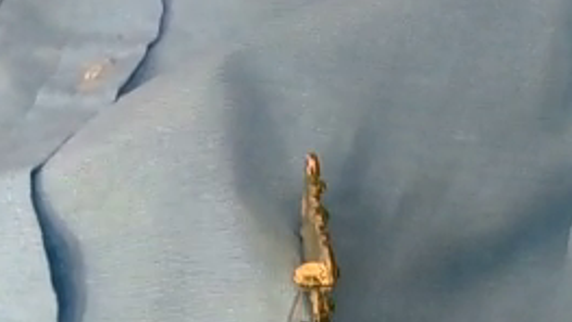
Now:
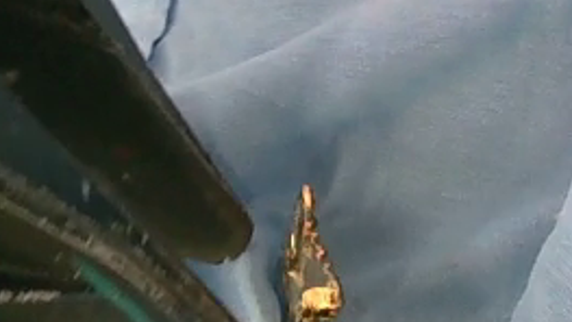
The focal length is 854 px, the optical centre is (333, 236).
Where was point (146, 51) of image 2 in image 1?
[140, 54]
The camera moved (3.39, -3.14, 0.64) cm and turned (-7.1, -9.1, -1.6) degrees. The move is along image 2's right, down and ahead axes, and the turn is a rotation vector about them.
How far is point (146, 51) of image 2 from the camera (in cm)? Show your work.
Match in image 1: (140, 54)
Lens distortion: small
Corrected for the turn = (140, 54) rotated by (7.1, 9.1, 1.6) degrees = (281, -58)
Shift in x = 281 - 146 = 135 px
Pixels from centre = 281 - 333 = -52 px
Depth = (focal length × move right - pixels from centre × move ahead) / shift = (854 × 3.39 - (-52) × 0.64) / 135 = (2895.06 - (-33.28)) / 135 = 2928.34 / 135 = 21.7 cm
